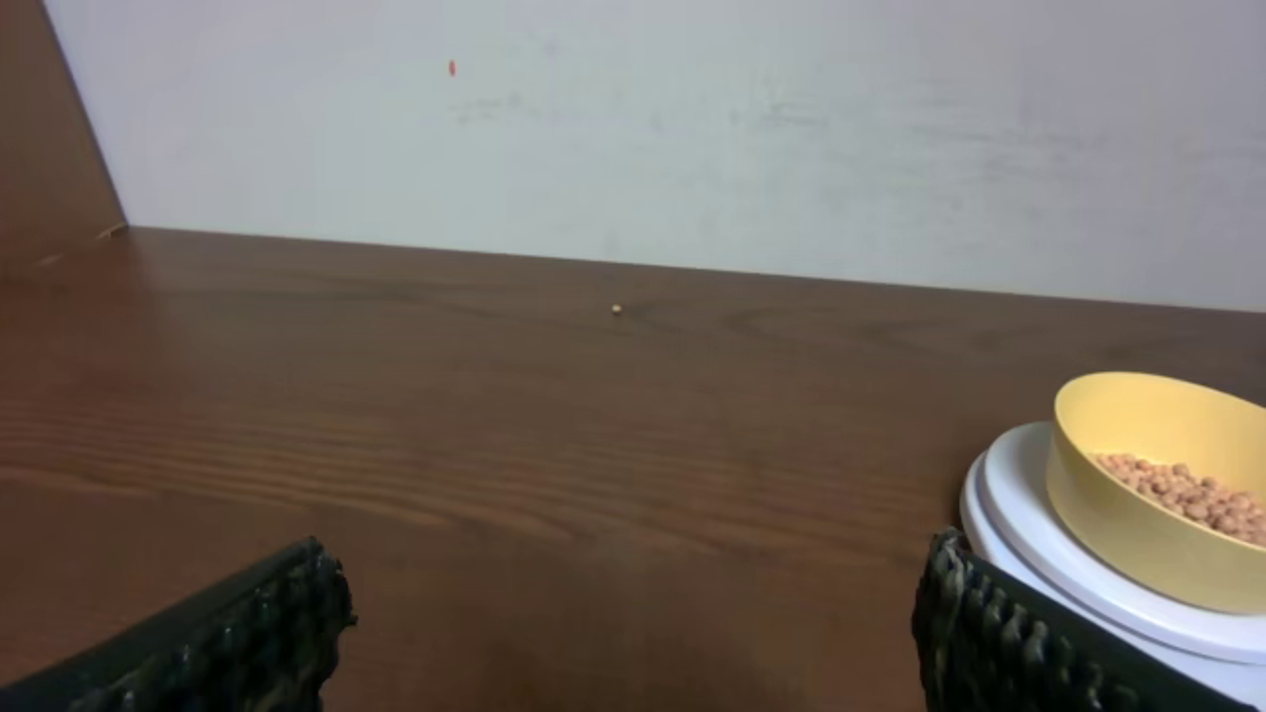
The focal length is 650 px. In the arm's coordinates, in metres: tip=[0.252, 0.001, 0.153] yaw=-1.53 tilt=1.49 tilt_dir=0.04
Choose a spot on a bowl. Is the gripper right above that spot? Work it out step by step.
Bowl: pixel (1132, 495)
Going straight down, the gripper lands: below the image
Error right in the image ≈ 0.192 m
Error up in the image ≈ 0.117 m
Image right, in the arm's axes = (cos(yaw), sin(yaw)) = (cos(-1.53), sin(-1.53)) = (0.041, -0.999)
Image up, in the arm's axes = (-sin(yaw), cos(yaw)) = (0.999, 0.041)
Move = error right × image right + error up × image up = 0.192 × (0.041, -0.999) + 0.117 × (0.999, 0.041) = (0.125, -0.187) m
Goal = tip + move = (0.252, 0.001) + (0.125, -0.187) = (0.377, -0.186) m
Distance to move = √(0.125² + (-0.187)²) = 0.225 m
Lined up (within 0.02 m)? 0.225 ≥ 0.02, so no
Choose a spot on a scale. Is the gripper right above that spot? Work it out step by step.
Scale: pixel (1039, 531)
Going straight down, the gripper lands: below the image
Error right in the image ≈ 0.186 m
Error up in the image ≈ 0.142 m
Image right, in the arm's axes = (cos(yaw), sin(yaw)) = (cos(-1.53), sin(-1.53)) = (0.041, -0.999)
Image up, in the arm's axes = (-sin(yaw), cos(yaw)) = (0.999, 0.041)
Move = error right × image right + error up × image up = 0.186 × (0.041, -0.999) + 0.142 × (0.999, 0.041) = (0.149, -0.180) m
Goal = tip + move = (0.252, 0.001) + (0.149, -0.180) = (0.401, -0.179) m
Distance to move = √(0.149² + (-0.180)²) = 0.234 m
Lined up (within 0.02 m)? 0.234 ≥ 0.02, so no
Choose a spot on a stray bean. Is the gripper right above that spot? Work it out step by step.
Stray bean: pixel (618, 311)
Going straight down, the gripper lands: below the image
Error right in the image ≈ -0.009 m
Error up in the image ≈ 0.407 m
Image right, in the arm's axes = (cos(yaw), sin(yaw)) = (cos(-1.53), sin(-1.53)) = (0.041, -0.999)
Image up, in the arm's axes = (-sin(yaw), cos(yaw)) = (0.999, 0.041)
Move = error right × image right + error up × image up = -0.009 × (0.041, -0.999) + 0.407 × (0.999, 0.041) = (0.406, 0.026) m
Goal = tip + move = (0.252, 0.001) + (0.406, 0.026) = (0.658, 0.027) m
Distance to move = √(0.406² + 0.026²) = 0.407 m
Lined up (within 0.02 m)? 0.407 ≥ 0.02, so no
